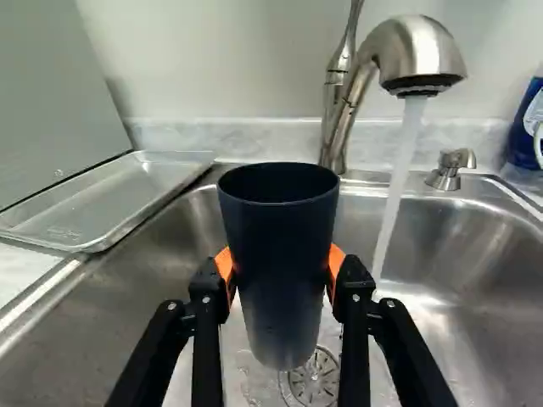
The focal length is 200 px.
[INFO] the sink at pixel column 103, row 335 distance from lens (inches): 9.4
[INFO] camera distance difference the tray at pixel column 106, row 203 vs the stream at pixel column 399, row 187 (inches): 7.4
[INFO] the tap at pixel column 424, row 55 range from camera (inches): 4.8
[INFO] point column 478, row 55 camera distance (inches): 13.0
